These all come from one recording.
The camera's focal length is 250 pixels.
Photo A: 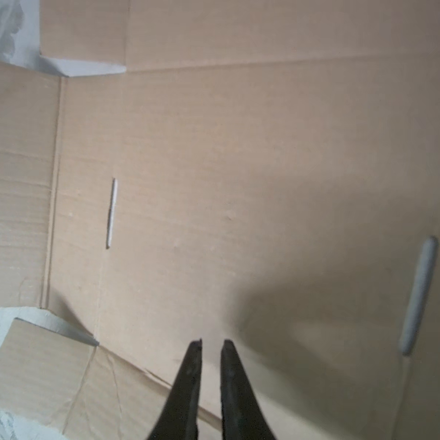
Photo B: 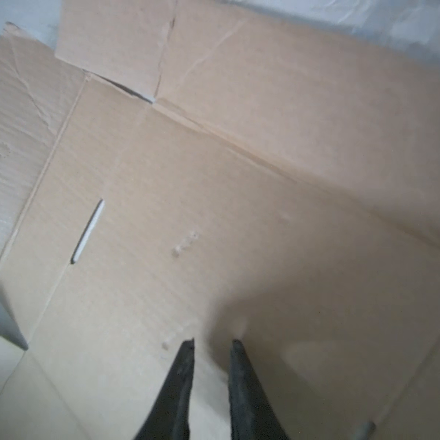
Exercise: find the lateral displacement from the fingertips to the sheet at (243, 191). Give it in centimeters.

It's 1.6 cm to the right.

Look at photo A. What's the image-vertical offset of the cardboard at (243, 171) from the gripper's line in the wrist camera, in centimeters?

A correction of 5.5 cm up.

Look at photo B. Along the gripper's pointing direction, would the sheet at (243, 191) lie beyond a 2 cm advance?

yes

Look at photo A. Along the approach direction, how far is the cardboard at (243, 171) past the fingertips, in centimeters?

Around 4.5 cm forward.

